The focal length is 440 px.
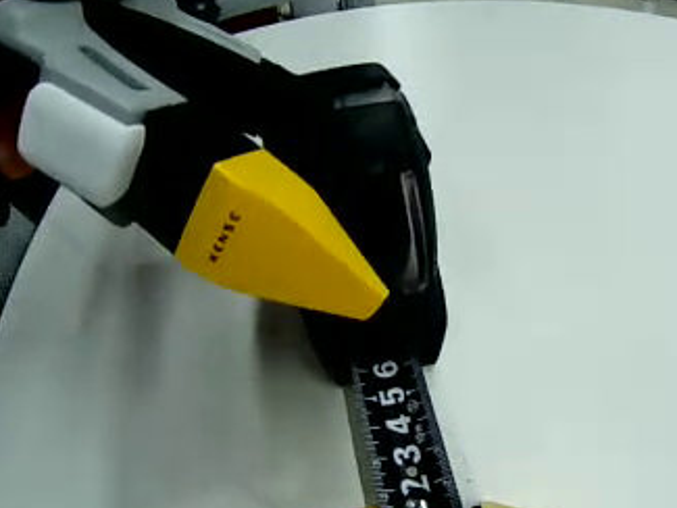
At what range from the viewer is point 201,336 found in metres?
0.174

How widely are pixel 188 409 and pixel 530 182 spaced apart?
0.187m

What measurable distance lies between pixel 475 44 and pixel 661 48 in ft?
0.708

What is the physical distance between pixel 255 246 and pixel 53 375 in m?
0.149

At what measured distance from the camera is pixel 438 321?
13.4cm

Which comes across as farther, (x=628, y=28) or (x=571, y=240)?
(x=628, y=28)

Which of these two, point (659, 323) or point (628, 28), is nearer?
point (659, 323)

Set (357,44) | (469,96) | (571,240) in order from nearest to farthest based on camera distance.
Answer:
(571,240), (469,96), (357,44)

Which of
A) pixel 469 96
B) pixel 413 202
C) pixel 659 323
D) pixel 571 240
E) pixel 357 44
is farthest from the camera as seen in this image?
pixel 357 44

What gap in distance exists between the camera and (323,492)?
0.407ft

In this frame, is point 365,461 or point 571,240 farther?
point 571,240

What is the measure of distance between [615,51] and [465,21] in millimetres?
148

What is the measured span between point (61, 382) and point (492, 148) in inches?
9.80

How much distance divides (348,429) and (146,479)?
3.07 inches

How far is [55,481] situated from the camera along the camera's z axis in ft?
0.450

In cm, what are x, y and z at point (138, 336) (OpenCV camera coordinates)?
(-9.0, 3.4, 18.0)

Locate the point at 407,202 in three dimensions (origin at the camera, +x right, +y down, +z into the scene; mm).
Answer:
(18, -13, 114)

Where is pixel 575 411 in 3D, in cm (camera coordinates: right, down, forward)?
(7.8, 5.2, 12.6)

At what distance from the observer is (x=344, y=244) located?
0.355 feet

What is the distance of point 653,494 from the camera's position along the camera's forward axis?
0.099 metres

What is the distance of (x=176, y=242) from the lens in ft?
0.332

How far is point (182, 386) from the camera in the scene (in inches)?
6.27

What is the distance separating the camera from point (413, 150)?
0.371 ft
